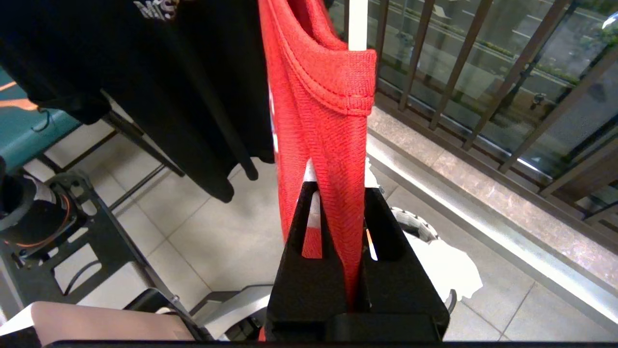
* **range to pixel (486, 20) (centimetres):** 75.3
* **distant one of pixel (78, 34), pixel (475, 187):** pixel (475, 187)
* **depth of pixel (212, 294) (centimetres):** 101.4
